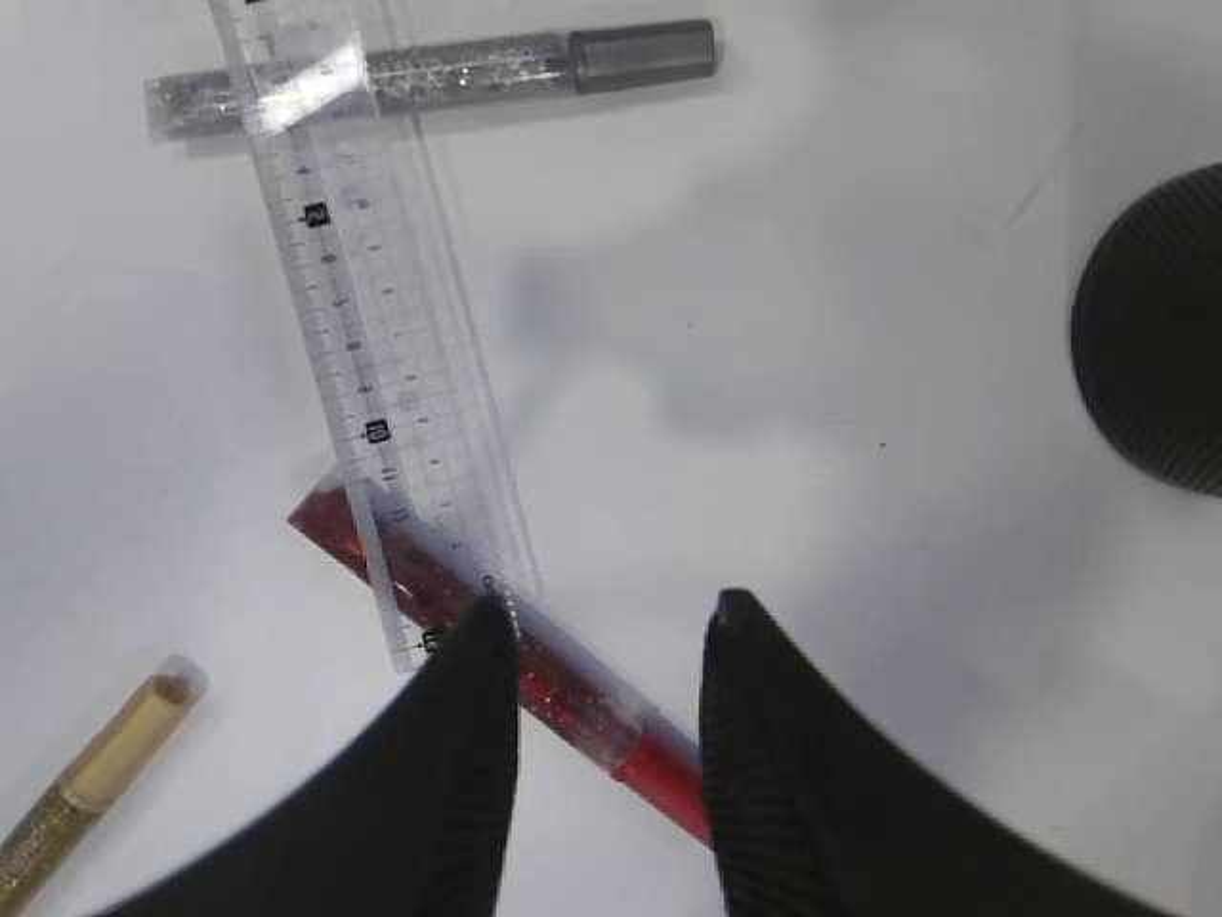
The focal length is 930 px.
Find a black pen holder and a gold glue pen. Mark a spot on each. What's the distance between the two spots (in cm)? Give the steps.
Black pen holder: pixel (1156, 325), depth ≈ 21.4 cm
Gold glue pen: pixel (86, 791), depth ≈ 22.1 cm
Difference across the image ≈ 26.9 cm
Depth difference = 22.1 - 21.4 = 0.7 cm
Straight-line distance = √(difference across the image² + depth difference²) = √(26.9² + 0.7²) = 26.9 cm
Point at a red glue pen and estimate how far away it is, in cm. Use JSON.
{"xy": [575, 698], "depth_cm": 22.4}
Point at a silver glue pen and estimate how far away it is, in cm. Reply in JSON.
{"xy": [422, 71], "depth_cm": 21.0}
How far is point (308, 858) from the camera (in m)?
0.066
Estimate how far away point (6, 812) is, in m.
0.231
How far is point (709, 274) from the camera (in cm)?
22.6
